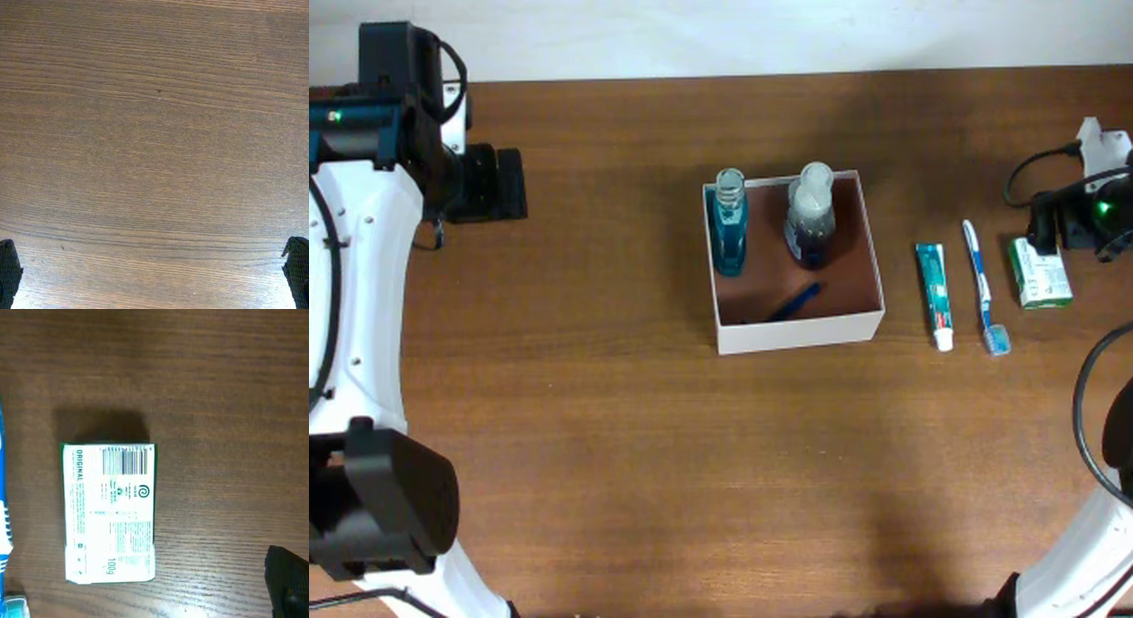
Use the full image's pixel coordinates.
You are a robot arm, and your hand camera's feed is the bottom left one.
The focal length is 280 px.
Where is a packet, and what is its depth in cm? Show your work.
Pixel: (108, 512)
Endpoints: (109, 444), (109, 582)
Size in pixels = 582 - 444 = 138 px
True size ≈ 8.5 cm
Distance = focal length × true size / size in pixels = 280 × 8.5 / 138 = 17.2 cm
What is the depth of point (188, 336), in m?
0.18
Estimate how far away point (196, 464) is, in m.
0.19
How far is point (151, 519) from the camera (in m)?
0.17
